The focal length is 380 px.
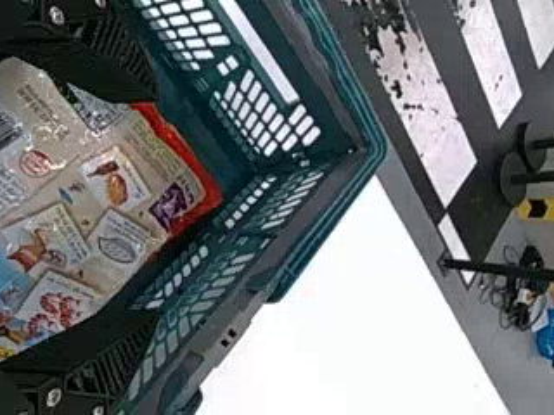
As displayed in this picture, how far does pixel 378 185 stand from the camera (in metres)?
0.459

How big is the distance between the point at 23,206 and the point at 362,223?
1.088ft

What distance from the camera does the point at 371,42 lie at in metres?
1.528

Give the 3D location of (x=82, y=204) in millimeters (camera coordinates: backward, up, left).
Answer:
(-237, 2, 119)

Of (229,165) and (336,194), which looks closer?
(336,194)

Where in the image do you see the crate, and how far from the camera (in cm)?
(324, 185), 24.0 cm

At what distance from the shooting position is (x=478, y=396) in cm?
57.8

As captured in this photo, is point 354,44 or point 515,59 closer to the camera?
point 354,44

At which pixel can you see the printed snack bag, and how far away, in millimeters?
(68, 208), 231 millimeters

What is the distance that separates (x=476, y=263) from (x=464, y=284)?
27.7 cm

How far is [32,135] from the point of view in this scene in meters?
0.220

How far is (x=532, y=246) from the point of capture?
2235 millimetres

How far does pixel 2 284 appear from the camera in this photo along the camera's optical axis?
0.215 m

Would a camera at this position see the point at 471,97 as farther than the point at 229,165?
Yes

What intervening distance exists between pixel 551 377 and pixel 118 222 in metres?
3.216

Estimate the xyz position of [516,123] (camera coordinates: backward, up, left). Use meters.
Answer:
(-2.235, 0.523, -1.492)

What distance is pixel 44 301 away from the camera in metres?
0.228

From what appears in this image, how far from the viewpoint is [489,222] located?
2040mm

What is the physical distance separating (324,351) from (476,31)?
2.197m
